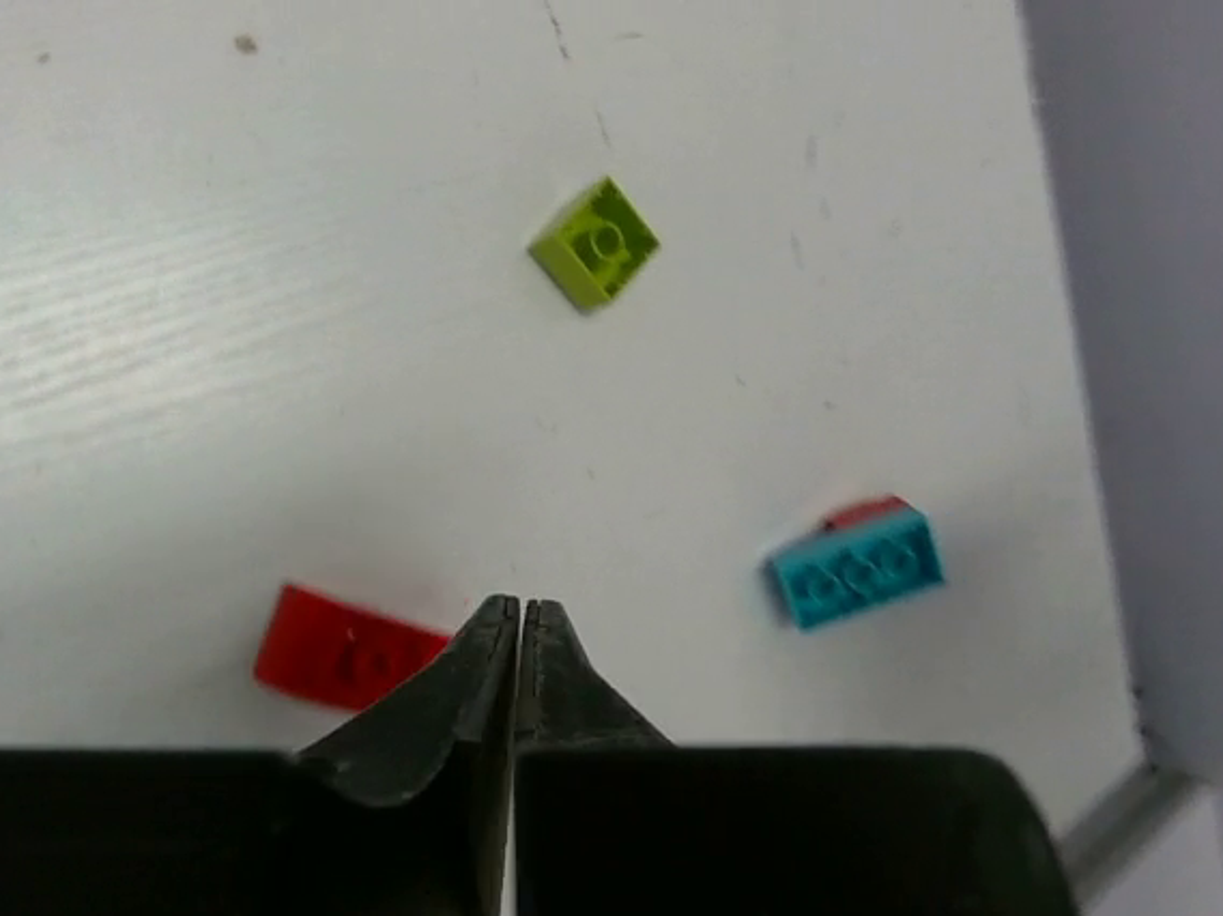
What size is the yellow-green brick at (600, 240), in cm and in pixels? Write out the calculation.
Physical span ≈ 3.8 cm
Edge pixels: (558, 284), (632, 209)
Span in the image = √((632 − 558)² + (284 − 209)²) = 105 px
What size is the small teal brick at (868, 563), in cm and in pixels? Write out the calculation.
Physical span ≈ 6.9 cm
Edge pixels: (781, 592), (934, 542)
Span in the image = √((934 − 781)² + (592 − 542)²) = 161 px
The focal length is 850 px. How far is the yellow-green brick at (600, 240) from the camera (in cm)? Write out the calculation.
Distance from the camera = focal length × physical span ÷ span in the image = 850 × 3.8 ÷ 105 = 30.8 cm
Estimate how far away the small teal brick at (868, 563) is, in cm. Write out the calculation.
Distance from the camera = focal length × physical span ÷ span in the image = 850 × 6.9 ÷ 161 = 36.4 cm
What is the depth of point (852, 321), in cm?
39.3
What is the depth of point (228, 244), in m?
0.261
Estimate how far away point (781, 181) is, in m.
0.368
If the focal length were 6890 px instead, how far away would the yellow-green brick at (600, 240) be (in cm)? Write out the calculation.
Distance from the camera = focal length × physical span ÷ span in the image = 6890 × 3.8 ÷ 105 = 249.4 cm
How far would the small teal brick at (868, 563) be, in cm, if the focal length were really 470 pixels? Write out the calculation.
Distance from the camera = focal length × physical span ÷ span in the image = 470 × 6.9 ÷ 161 = 20.1 cm
